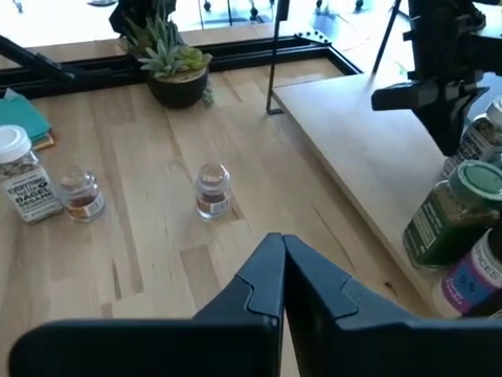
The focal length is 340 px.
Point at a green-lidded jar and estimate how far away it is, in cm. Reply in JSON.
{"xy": [464, 203], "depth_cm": 26.4}
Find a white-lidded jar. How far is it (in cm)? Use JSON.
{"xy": [1, 146], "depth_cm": 31.6}
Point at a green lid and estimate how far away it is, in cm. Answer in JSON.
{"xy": [482, 186], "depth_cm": 25.9}
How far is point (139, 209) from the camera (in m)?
0.410
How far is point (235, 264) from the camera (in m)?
0.369
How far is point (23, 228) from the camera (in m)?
0.381
